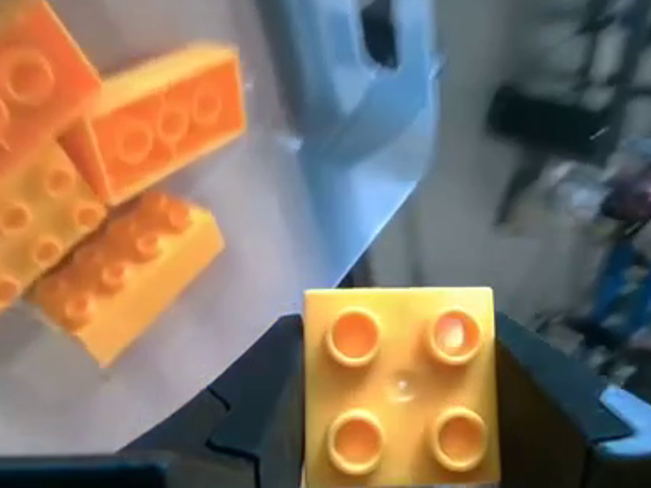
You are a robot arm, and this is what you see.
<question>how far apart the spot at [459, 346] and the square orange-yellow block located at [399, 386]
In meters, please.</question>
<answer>0.012 meters.</answer>
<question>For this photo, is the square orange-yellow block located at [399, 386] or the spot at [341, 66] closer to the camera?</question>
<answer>The square orange-yellow block located at [399, 386].</answer>
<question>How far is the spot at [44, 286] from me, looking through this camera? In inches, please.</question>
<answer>7.9 inches.</answer>
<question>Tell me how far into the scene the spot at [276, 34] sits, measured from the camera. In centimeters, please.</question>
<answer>25.4 centimeters.</answer>
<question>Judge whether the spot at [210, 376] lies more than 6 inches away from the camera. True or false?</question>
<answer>True.</answer>
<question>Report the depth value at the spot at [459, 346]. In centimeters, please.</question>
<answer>9.2 centimeters.</answer>
